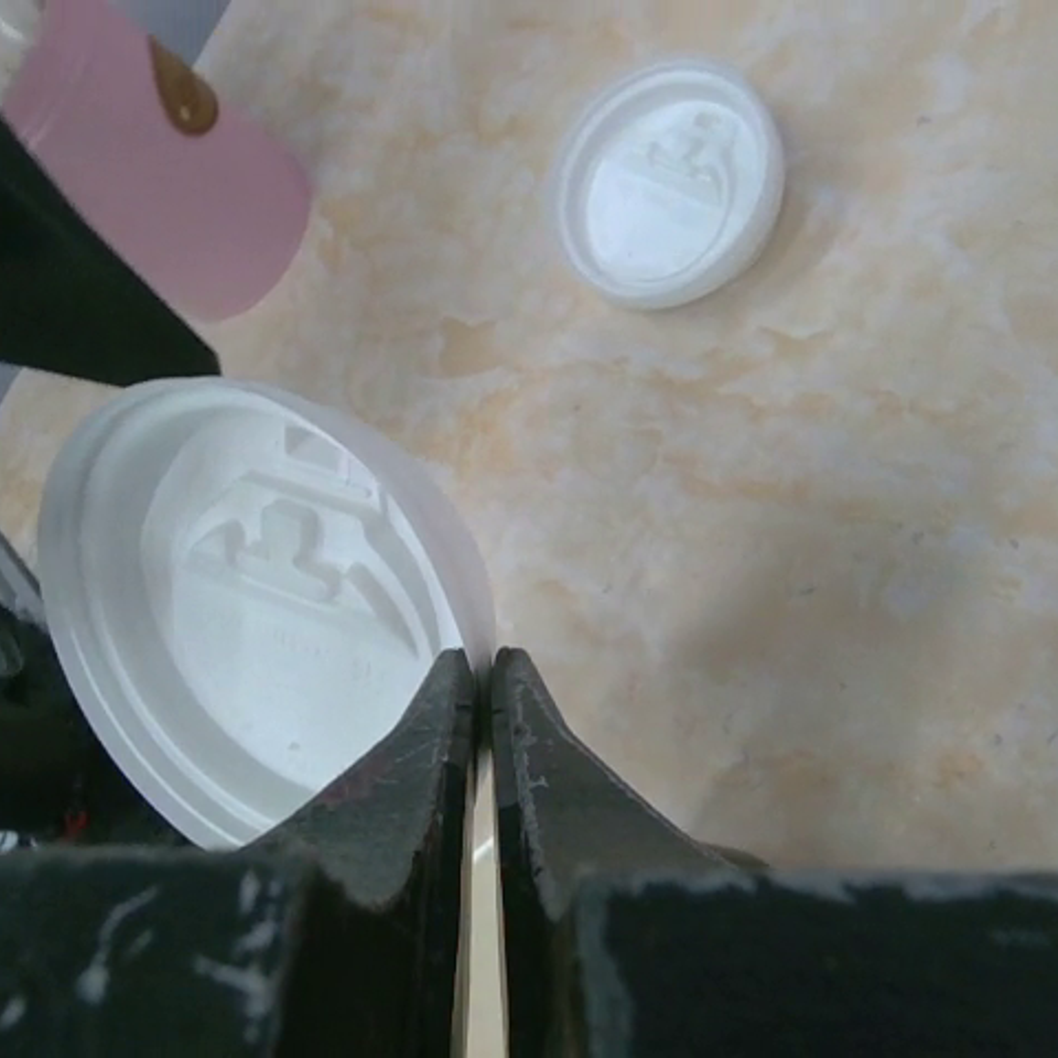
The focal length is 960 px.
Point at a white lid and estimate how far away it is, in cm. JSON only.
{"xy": [673, 159], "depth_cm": 36.9}
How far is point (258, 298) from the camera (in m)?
0.513
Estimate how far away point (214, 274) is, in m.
0.493
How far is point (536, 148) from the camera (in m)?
0.438
